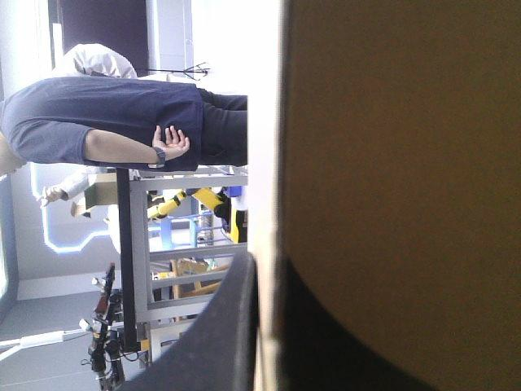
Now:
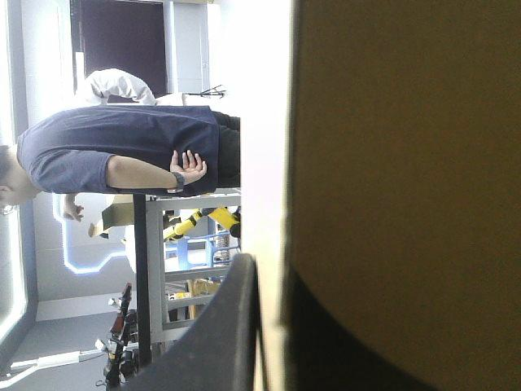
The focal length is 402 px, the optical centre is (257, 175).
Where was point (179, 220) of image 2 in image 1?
[163, 200]
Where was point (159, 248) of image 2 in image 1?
[143, 229]
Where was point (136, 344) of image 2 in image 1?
[121, 323]
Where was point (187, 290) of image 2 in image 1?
[171, 270]
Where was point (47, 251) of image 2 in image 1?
[27, 230]
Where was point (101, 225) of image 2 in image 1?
[83, 204]
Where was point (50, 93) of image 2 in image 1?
[26, 67]
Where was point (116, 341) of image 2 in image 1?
[101, 321]
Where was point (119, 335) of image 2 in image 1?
[103, 314]
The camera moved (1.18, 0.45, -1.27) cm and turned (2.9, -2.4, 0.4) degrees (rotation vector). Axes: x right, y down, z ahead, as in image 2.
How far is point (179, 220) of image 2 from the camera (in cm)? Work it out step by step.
In image 1: (163, 200)
Lens distortion: small
With the camera's turn undone = (163, 200) rotated by (-2.9, 2.4, -0.4) degrees = (180, 221)
Parallax in x = 180 − 179 = 1 px, too small to triangulate
Depth by eye ≈ 356.6 cm
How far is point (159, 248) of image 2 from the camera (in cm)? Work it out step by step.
In image 1: (143, 229)
Lens distortion: small
With the camera's turn undone = (143, 229) rotated by (-2.9, 2.4, -0.4) degrees = (161, 250)
Parallax in x = 161 − 159 = 2 px, too small to triangulate
Depth by eye ≈ 177.4 cm
